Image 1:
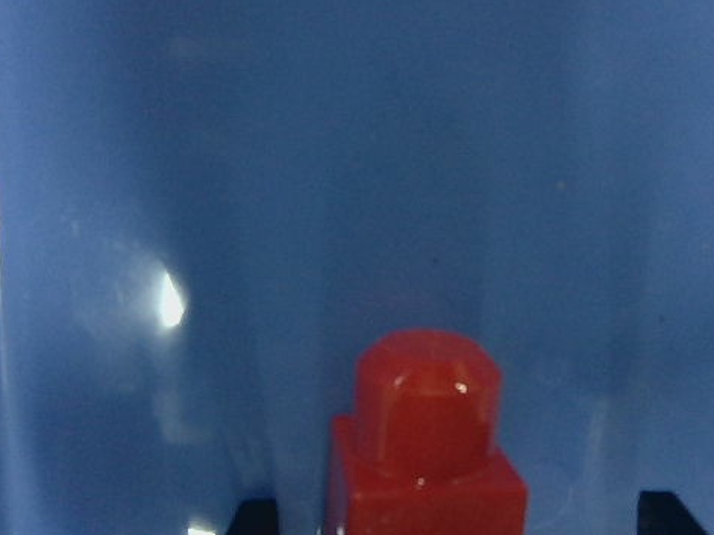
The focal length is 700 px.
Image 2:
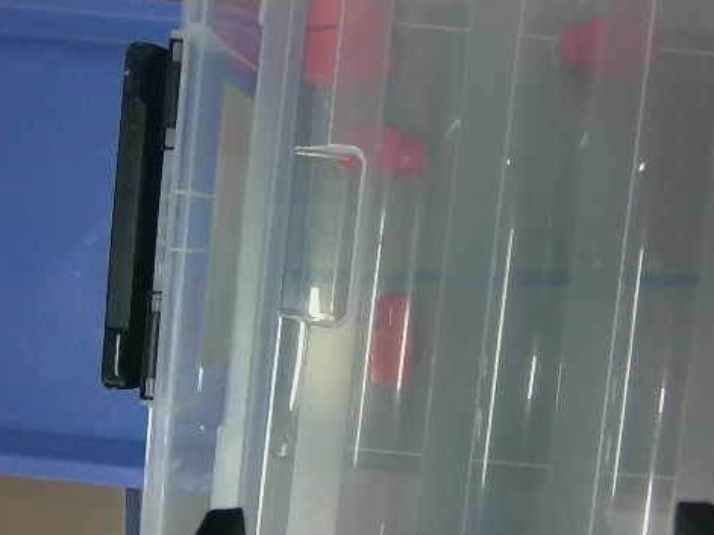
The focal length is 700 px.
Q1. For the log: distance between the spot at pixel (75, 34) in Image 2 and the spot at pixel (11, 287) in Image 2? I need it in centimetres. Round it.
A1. about 18 centimeters

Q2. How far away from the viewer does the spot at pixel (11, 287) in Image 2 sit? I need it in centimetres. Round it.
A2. about 52 centimeters

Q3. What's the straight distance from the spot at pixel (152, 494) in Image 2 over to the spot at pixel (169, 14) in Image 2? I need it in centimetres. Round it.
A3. about 32 centimeters

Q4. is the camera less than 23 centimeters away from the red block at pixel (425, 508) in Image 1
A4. yes

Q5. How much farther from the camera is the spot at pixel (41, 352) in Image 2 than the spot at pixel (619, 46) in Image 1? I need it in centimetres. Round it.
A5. 38 centimeters

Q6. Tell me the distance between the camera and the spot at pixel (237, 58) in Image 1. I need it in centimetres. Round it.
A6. about 13 centimeters

